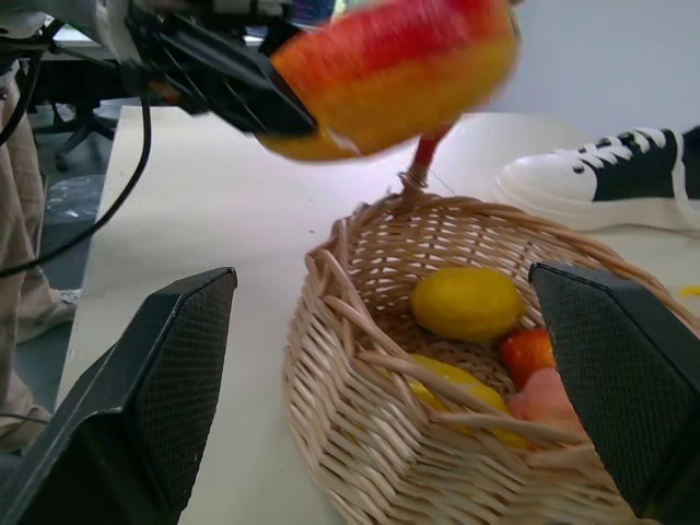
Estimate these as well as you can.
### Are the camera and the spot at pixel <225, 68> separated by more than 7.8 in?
Nope.

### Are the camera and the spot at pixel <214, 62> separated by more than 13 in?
Nope.

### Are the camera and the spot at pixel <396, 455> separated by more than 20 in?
Nope.

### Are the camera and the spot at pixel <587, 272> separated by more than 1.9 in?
Yep.

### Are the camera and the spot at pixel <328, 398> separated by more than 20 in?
Nope.

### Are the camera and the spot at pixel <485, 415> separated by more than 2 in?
Yep.

